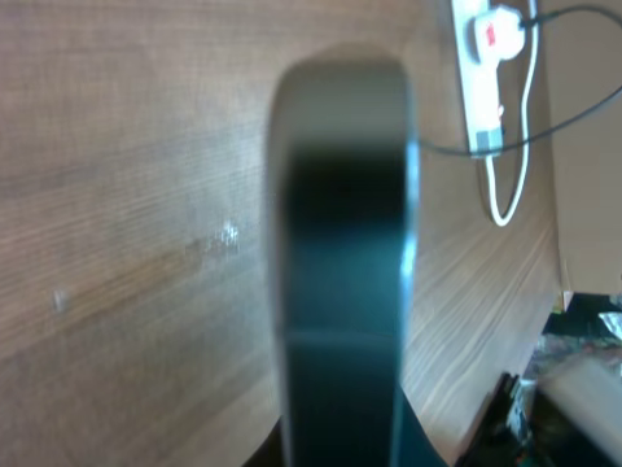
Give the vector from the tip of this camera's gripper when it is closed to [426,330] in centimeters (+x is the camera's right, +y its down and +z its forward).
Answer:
(10.0, 5.6, 28.7)

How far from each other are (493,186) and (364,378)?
0.491 m

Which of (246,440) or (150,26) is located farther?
(246,440)

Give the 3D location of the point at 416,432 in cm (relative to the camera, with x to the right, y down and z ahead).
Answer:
(1.6, 3.0, 6.2)

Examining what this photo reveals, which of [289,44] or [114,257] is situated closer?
[114,257]

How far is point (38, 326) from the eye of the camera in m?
0.163

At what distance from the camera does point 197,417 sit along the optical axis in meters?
0.210

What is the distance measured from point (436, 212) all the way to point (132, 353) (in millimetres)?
295

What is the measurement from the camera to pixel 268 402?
0.243 metres

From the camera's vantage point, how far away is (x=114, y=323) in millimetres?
183

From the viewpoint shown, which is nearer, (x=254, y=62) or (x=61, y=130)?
(x=61, y=130)

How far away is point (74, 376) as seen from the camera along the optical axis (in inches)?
6.76

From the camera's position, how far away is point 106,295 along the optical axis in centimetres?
18.1

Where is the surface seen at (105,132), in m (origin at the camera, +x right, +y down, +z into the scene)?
(-0.083, -0.041, 0.181)

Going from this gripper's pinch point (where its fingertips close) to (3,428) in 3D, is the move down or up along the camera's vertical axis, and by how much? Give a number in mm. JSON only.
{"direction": "down", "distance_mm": 34}

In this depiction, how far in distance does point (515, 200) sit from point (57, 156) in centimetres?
55.4

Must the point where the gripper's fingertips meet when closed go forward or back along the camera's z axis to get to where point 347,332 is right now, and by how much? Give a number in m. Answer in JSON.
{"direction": "back", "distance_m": 0.046}

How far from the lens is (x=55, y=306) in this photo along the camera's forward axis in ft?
0.549

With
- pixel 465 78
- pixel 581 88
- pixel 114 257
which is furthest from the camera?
pixel 581 88

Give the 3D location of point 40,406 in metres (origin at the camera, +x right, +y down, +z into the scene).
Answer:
(-0.099, 0.064, 0.164)

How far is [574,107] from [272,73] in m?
0.674

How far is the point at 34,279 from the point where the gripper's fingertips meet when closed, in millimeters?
129

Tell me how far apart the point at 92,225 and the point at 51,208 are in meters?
0.015

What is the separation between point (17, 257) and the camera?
0.159 meters

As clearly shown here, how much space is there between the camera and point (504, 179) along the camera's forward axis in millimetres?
543

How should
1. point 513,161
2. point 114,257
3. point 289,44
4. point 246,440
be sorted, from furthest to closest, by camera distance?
1. point 513,161
2. point 289,44
3. point 246,440
4. point 114,257

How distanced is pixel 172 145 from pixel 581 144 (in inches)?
29.58
